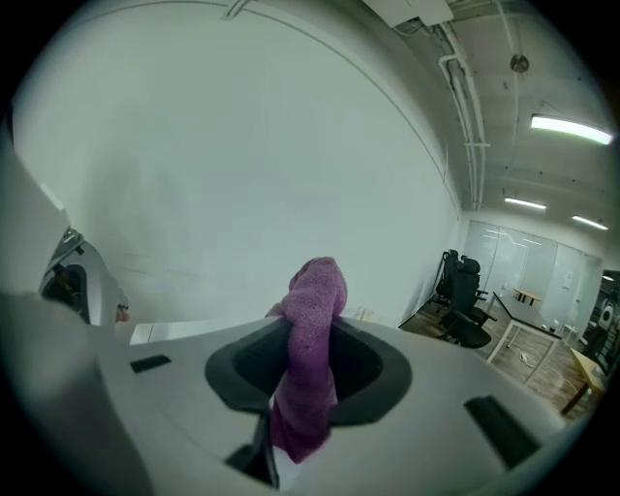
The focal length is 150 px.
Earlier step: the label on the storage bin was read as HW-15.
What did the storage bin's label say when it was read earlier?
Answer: HW-15
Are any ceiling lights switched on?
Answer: Yes, they are on.
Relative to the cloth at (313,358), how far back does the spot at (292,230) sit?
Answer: around 462 mm
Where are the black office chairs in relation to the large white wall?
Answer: The black office chairs are next to the white wall, on the right side of the photo.
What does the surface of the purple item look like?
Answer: Soft and fuzzy, like towelling.
